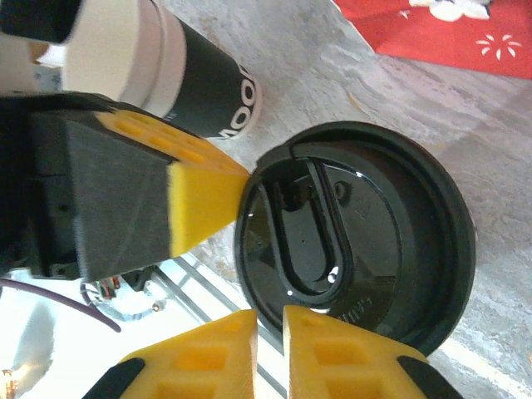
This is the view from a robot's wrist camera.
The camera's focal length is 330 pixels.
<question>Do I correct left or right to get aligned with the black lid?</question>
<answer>Right.</answer>
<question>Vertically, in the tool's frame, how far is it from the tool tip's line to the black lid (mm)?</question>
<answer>Up 20mm.</answer>
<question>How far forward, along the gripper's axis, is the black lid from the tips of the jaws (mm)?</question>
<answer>11mm.</answer>
